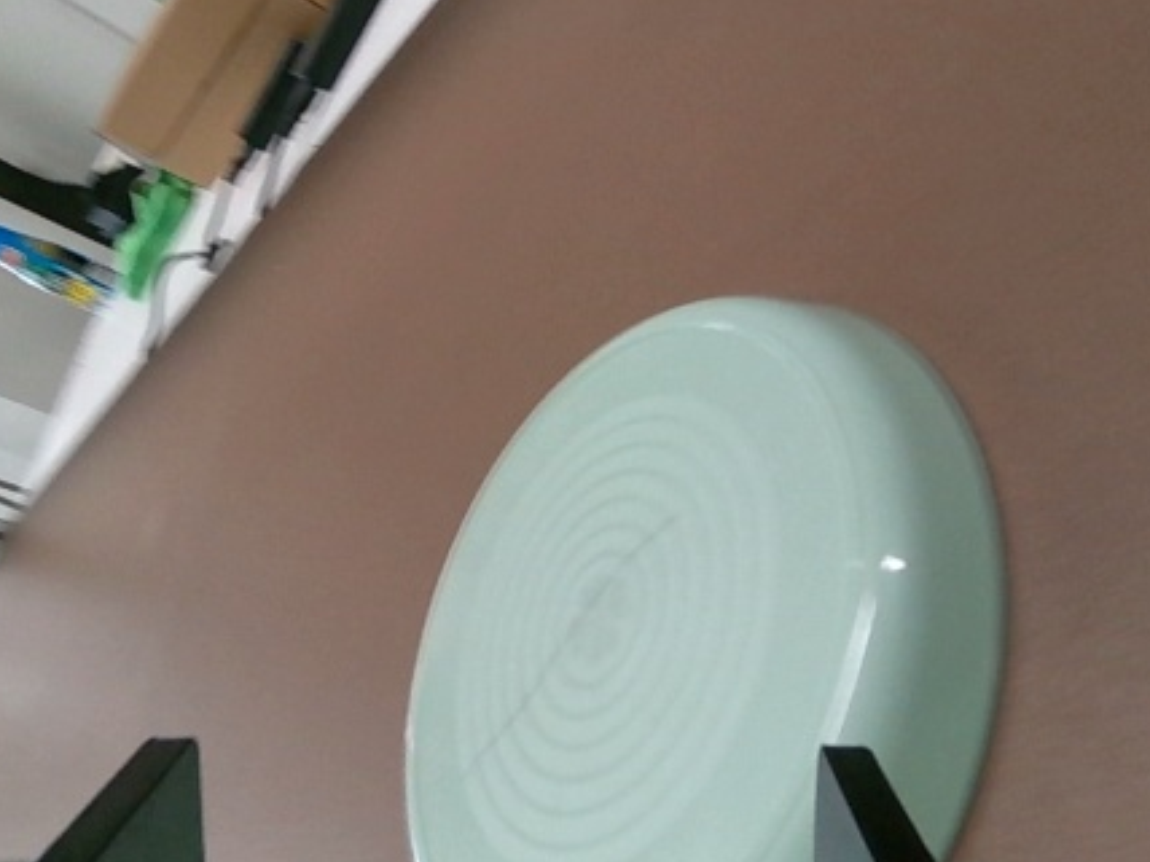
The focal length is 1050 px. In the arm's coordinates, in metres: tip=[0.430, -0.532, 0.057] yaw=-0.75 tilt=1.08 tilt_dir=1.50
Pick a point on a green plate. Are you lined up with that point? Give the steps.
Green plate: pixel (702, 629)
Where the gripper would land if lowered straight down: (712, 813)
Error right in the image ~ -0.001 m
Error up in the image ~ 0.036 m
Image right, in the arm's axes = (cos(yaw), sin(yaw)) = (cos(-0.75), sin(-0.75)) = (0.732, -0.682)
Image up, in the arm's axes = (-sin(yaw), cos(yaw)) = (0.682, 0.732)
Move = error right * image right + error up * image up = -0.001 * (0.732, -0.682) + 0.036 * (0.682, 0.732) = (0.024, 0.027) m
Goal = tip + move = (0.430, -0.532) + (0.024, 0.027) = (0.454, -0.505) m
Length of the move = sqrt(0.024**2 + 0.027**2) = 0.036 m
Lined up (within 0.02 m)? 0.036 >= 0.02, so no
